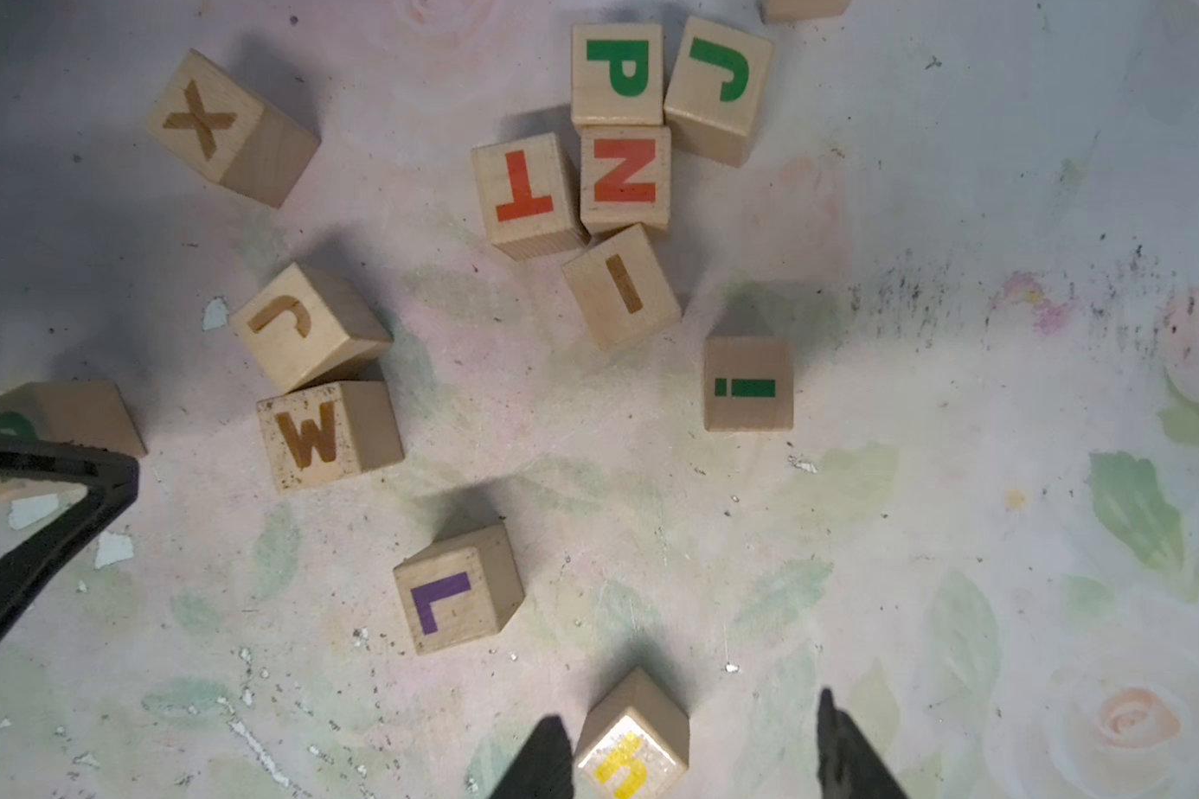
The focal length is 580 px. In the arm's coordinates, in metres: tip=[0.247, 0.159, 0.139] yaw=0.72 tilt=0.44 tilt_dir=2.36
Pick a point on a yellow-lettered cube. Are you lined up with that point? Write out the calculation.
Yellow-lettered cube: pixel (631, 751)
Spot straight below the gripper: (692, 533)
Offset right in the image ≈ -0.020 m
Offset up in the image ≈ -0.064 m
Image right, in the arm's axes = (cos(yaw), sin(yaw)) = (cos(0.72), sin(0.72)) = (0.752, 0.659)
Image up, in the arm's axes = (-sin(yaw), cos(yaw)) = (-0.659, 0.752)
Move = offset right · image right + offset up · image up = -0.020 · (0.752, 0.659) + (-0.064) · (-0.659, 0.752) = (0.027, -0.061) m
Target = tip + move = (0.247, 0.159) + (0.027, -0.061) = (0.274, 0.098) m
Distance to move = √(0.027² + (-0.061)²) = 0.067 m
Lined up (within 0.02 m)? 0.067 ≥ 0.02, so no
